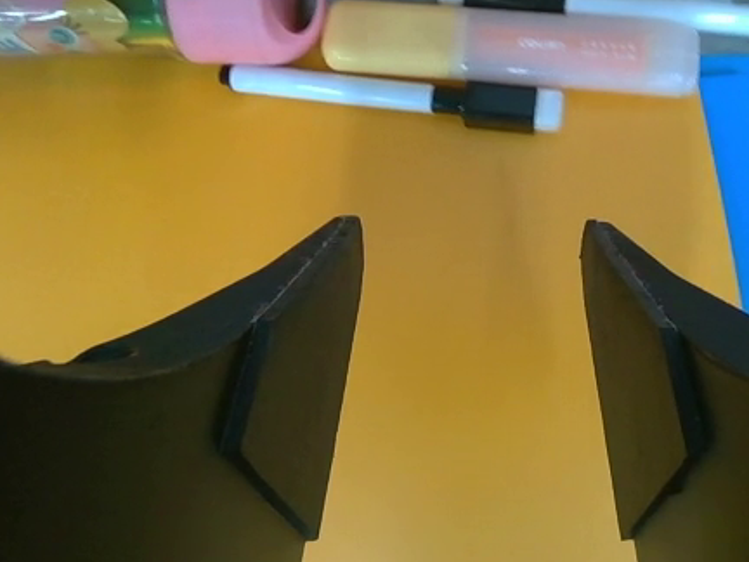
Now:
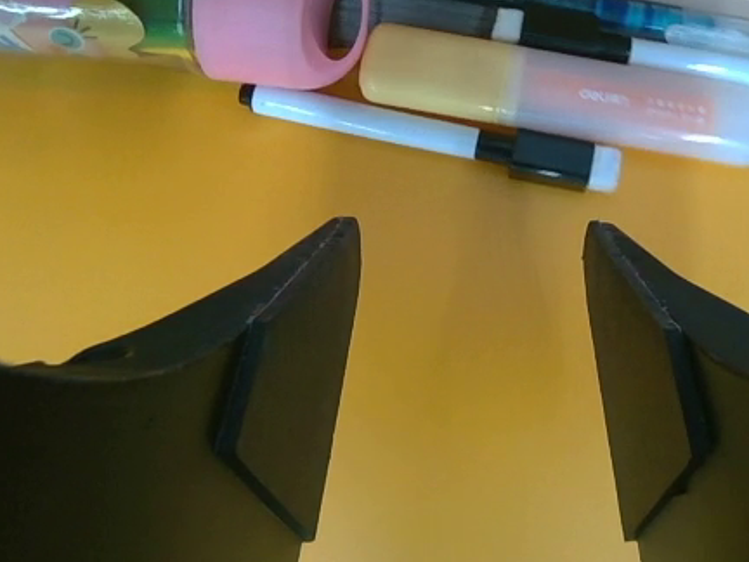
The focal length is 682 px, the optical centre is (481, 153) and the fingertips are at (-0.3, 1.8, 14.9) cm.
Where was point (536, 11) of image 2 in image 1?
out of view
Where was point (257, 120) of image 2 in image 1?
[237, 97]
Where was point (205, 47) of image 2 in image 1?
[181, 33]
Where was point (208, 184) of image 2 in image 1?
[198, 159]
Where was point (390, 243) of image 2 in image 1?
[366, 199]
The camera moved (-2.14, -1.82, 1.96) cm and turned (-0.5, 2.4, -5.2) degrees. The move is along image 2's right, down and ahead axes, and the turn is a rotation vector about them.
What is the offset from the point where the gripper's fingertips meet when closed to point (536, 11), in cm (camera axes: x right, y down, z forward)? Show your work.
In image 1: out of view, so can't triangulate
Estimated depth ≈ 19.9 cm
Right of the camera = (x - centre x) × depth / focal length = (536 - 481) × 19.9 / 682 = 1.6 cm
Down from the camera = (y - centre y) × depth / focal length = (11 - 153) × 19.9 / 682 = -4.1 cm
Offset = (right, down, depth) - fingertips = (1.6, -4.1, 19.9) - (-0.3, 1.8, 14.9) = (1.9, -5.9, 5.0) cm
Between the fingers? no
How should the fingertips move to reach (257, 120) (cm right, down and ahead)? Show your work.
In image 1: (237, 97)
Lens distortion: small
Corrected for the turn = (237, 97) rotated by (0.5, -2.4, 5.2) degrees = (211, 66)
Disparity in y = 66 - 120 = -54 px
Pixels from centre = 66 - 153 = -87 px
Depth = (focal length × move down - pixels from centre × move ahead) / disparity = (682 × (-1.82) - (-87) × 1.96) / (-54) = (-1241.24 - (-170.52)) / (-54) = -1070.72 / (-54) = 19.8 cm
Right of the camera = (x - centre x) × depth / focal length = (257 - 481) × 19.8 / 682 = -6.5 cm
Down from the camera = (y - centre y) × depth / focal length = (120 - 153) × 19.8 / 682 = -1.0 cm
Offset = (right, down, depth) - fingertips = (-6.5, -1.0, 19.8) - (-0.3, 1.8, 14.9) = (-6.2, -2.8, 4.9) cm
Between the fingers? no
